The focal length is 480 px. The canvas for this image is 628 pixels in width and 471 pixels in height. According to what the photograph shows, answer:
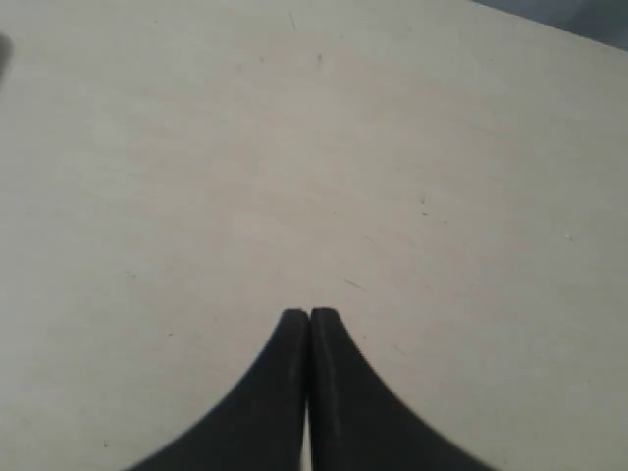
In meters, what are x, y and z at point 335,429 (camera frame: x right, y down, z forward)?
(0.003, 0.030, 0.069)

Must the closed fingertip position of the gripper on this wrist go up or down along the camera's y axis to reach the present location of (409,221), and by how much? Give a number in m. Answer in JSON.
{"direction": "up", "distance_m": 0.027}

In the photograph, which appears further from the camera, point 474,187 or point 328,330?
point 474,187

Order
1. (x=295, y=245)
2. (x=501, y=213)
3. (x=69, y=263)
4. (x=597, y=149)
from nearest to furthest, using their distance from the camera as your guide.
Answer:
(x=69, y=263) < (x=295, y=245) < (x=501, y=213) < (x=597, y=149)

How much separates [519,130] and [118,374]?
413 mm

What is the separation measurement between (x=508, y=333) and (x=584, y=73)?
35.4 cm

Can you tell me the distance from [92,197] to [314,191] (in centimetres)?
16.4

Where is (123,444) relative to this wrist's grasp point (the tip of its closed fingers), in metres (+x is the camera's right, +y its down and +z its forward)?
(-0.106, 0.098, 0.155)

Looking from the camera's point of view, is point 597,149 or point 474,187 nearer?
point 474,187

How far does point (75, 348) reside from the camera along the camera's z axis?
0.294 m

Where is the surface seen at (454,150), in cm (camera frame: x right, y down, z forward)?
(13.1, -6.0, 44.7)

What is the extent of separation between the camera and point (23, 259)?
1.030ft

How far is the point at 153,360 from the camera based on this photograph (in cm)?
30.0

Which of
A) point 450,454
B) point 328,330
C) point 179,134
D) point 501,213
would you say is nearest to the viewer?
point 450,454

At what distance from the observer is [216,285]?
1.088 ft

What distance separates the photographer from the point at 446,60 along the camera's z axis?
51.2 centimetres

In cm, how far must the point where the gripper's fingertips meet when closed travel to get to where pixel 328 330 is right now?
2.0

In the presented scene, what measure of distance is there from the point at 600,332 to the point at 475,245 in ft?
0.371

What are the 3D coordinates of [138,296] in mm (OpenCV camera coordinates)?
(-114, 53, 317)

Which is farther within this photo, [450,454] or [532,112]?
[532,112]

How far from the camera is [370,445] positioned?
0.064 metres

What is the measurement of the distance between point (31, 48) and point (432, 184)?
0.355 metres

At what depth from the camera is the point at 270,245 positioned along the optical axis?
35.5cm

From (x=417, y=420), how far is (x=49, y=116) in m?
0.386

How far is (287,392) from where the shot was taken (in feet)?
0.260

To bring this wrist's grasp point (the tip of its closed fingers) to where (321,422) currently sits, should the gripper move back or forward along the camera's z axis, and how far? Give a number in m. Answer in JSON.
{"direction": "back", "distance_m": 0.041}

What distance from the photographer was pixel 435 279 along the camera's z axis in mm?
372
